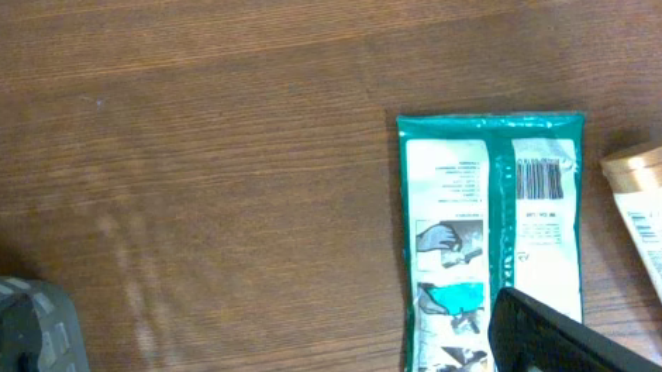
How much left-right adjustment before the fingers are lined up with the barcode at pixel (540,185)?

right: 207 mm

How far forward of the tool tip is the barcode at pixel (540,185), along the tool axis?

231 mm

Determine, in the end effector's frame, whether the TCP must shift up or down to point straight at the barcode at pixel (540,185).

down

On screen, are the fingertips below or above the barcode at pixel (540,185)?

below

